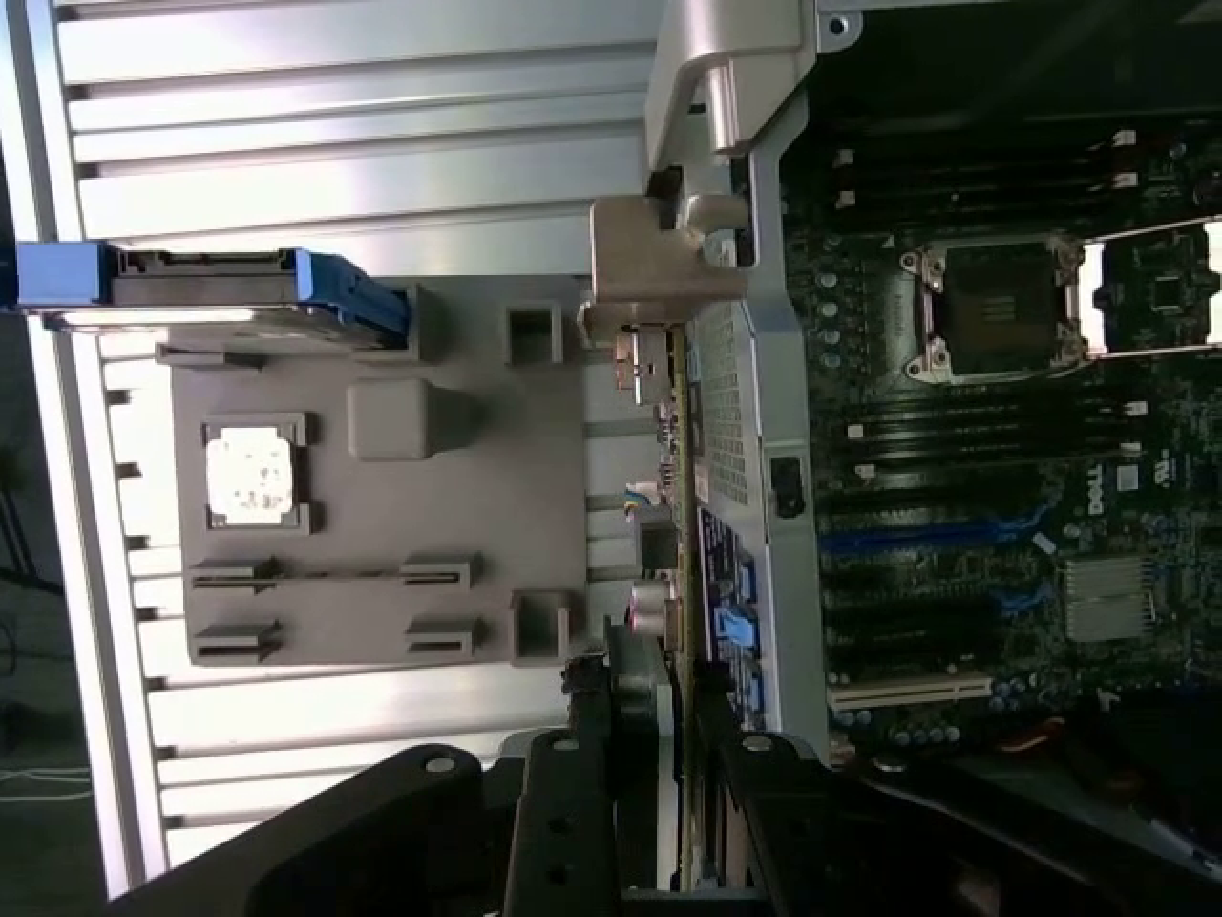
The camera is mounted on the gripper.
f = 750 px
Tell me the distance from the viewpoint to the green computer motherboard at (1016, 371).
about 39 cm
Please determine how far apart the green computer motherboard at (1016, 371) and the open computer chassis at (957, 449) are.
about 5 cm
